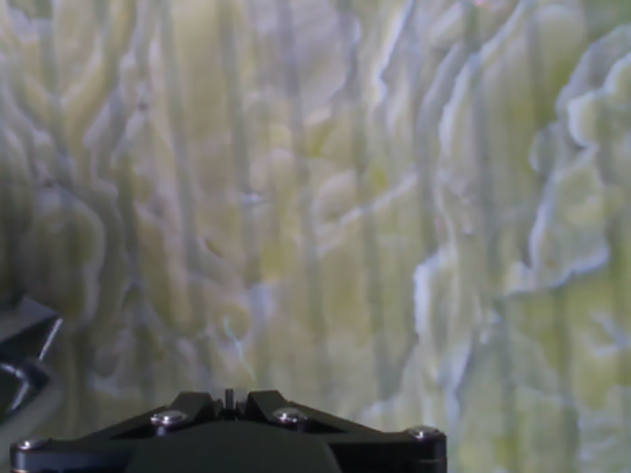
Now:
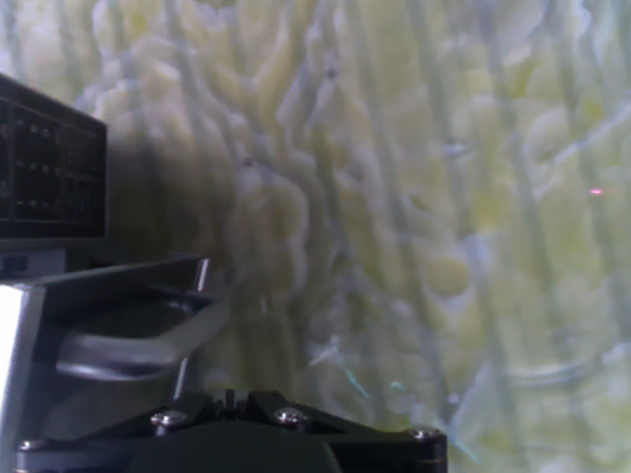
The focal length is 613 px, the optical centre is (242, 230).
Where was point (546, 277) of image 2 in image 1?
[319, 330]
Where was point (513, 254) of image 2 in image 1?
[293, 305]
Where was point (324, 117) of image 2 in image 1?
[130, 148]
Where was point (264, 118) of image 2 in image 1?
[70, 140]
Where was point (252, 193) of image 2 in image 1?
[50, 215]
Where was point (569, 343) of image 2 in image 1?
[333, 395]
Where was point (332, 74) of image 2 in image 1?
[143, 106]
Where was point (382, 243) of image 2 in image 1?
[173, 281]
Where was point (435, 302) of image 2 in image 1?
[217, 344]
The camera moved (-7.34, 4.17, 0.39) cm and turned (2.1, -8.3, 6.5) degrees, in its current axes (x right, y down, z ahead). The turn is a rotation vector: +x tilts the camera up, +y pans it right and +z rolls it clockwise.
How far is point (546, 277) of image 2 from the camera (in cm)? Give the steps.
Same point in image 1: (319, 330)
Lens distortion: small
With the camera's turn undone = (319, 330) rotated by (-2.1, 8.3, -6.5) degrees = (425, 342)
Shift in x = 425 - 546 = -121 px
Pixels from centre = 425 - 242 = 183 px
Depth = (focal length * move right - pixels from centre * move ahead) / shift = (613 * (-7.34) - 183 * 0.39) / (-121) = (-4499.42 - 71.37) / (-121) = -4570.79 / (-121) = 37.8 cm
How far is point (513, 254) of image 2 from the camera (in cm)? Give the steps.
Same point in image 1: (293, 305)
Lens distortion: small
With the camera's turn undone = (293, 305) rotated by (-2.1, 8.3, -6.5) degrees = (394, 318)
Shift in x = 394 - 513 = -119 px
Pixels from centre = 394 - 242 = 152 px
Depth = (focal length * move right - pixels from centre * move ahead) / shift = (613 * (-7.34) - 152 * 0.39) / (-119) = (-4499.42 - 59.28) / (-119) = -4558.7 / (-119) = 38.3 cm
